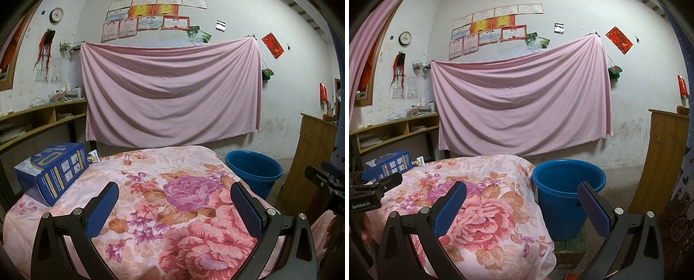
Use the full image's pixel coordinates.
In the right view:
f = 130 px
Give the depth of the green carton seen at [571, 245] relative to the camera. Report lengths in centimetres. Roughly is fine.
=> 39
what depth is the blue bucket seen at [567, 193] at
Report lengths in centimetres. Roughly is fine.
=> 32
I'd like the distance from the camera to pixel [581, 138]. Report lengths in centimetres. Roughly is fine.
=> 118
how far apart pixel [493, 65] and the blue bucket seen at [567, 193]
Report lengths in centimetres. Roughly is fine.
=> 126
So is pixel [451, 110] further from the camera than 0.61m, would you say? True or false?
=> true
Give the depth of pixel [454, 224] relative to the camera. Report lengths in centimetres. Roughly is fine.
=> 17
